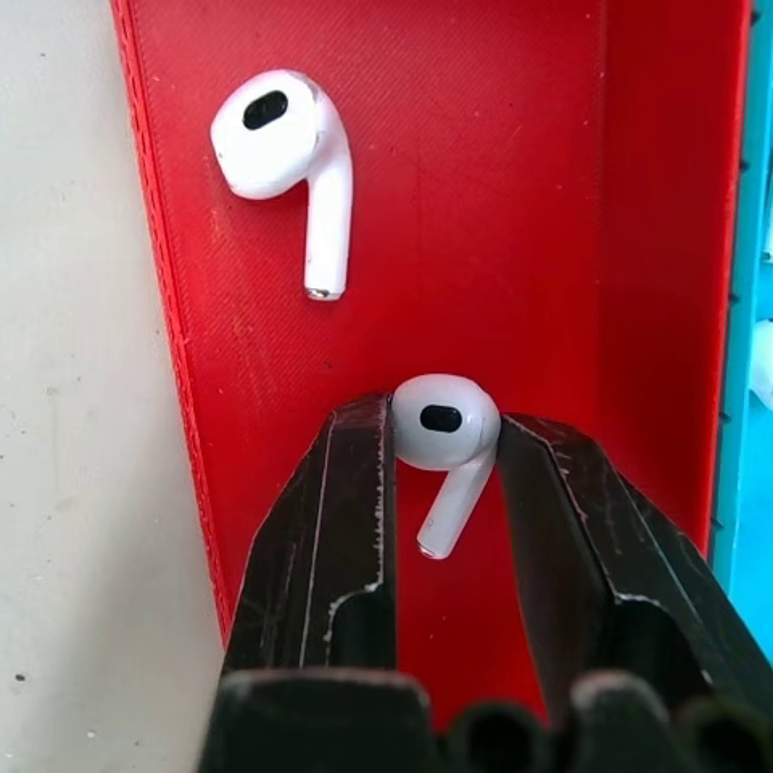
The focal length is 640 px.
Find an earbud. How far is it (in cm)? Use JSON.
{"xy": [277, 132], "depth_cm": 8.1}
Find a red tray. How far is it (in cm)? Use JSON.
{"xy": [546, 145], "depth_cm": 9.9}
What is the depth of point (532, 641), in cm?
8.2
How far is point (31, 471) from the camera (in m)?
0.100
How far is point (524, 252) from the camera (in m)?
0.103
